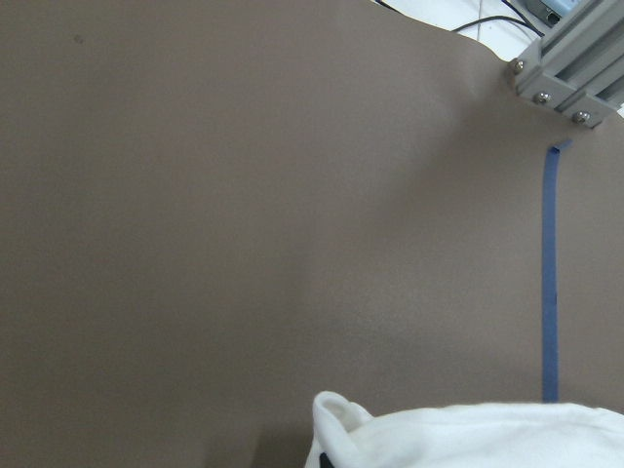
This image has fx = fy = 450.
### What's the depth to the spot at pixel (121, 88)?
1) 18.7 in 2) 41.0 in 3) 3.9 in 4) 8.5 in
4

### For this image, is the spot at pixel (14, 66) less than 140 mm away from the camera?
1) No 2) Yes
1

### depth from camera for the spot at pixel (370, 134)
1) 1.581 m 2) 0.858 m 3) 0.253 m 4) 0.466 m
3

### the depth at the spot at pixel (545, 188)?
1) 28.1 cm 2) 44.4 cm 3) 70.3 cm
1

